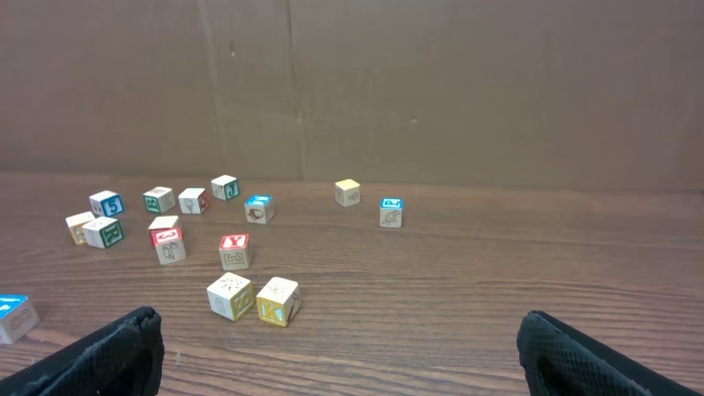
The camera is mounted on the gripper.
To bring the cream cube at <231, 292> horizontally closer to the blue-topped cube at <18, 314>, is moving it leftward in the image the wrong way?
no
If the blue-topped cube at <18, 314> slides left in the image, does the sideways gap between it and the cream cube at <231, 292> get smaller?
no
